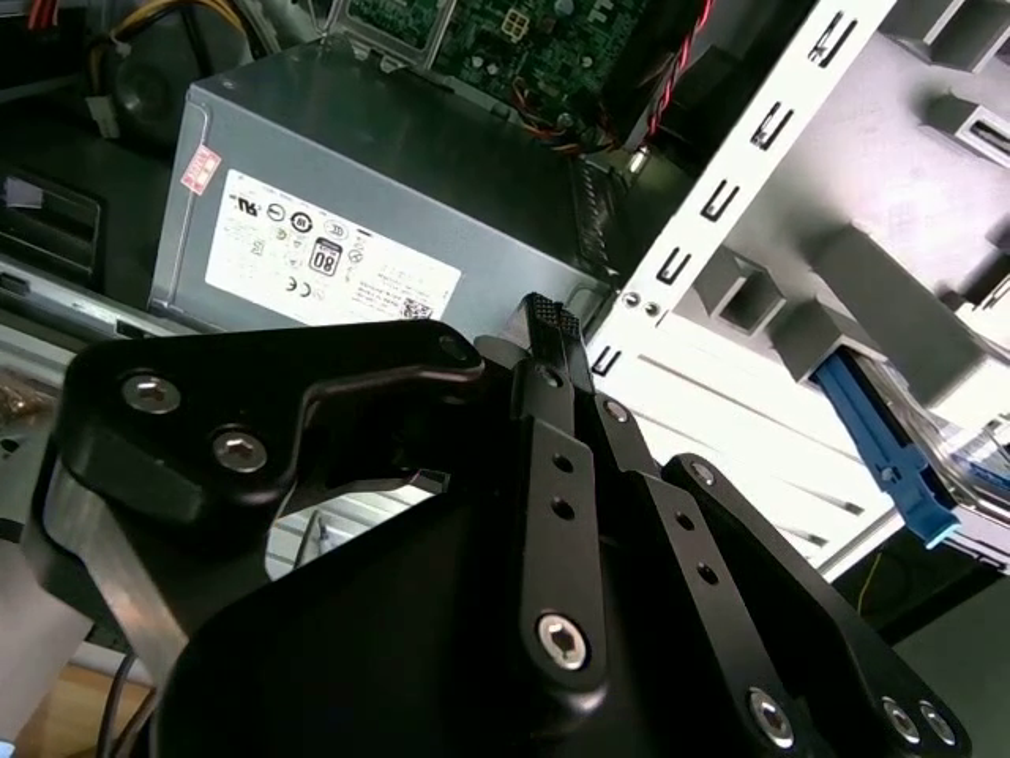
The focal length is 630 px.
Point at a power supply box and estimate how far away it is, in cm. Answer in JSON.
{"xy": [344, 193], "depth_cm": 19.1}
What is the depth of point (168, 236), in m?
0.20
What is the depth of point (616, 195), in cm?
29.5
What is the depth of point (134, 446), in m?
0.07
